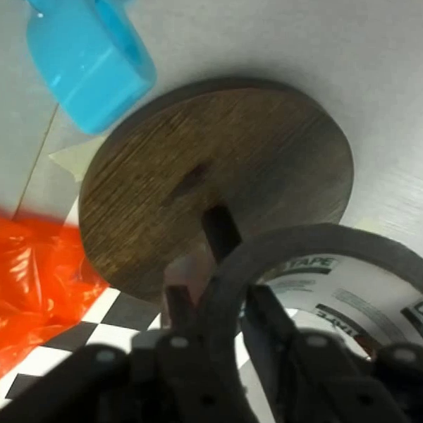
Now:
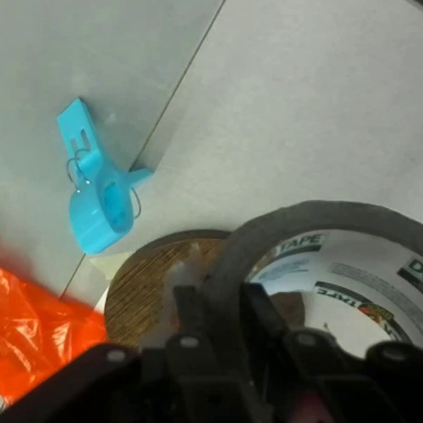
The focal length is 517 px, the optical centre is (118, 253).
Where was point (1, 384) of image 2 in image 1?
out of view
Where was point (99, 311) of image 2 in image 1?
[72, 224]
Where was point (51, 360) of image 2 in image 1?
[16, 303]
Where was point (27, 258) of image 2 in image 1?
out of view
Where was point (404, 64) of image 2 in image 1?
out of view
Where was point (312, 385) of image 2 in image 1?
on the gripper
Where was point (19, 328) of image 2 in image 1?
out of view
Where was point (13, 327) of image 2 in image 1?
out of view
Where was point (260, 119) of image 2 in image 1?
out of view
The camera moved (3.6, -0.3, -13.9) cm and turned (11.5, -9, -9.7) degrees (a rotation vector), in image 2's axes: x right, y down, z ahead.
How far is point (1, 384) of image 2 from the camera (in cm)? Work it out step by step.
Match in image 1: out of view, so can't triangulate
Estimated depth ~ 49.7 cm
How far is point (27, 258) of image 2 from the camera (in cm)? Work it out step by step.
Match in image 1: out of view, so can't triangulate
Estimated depth ~ 44.0 cm
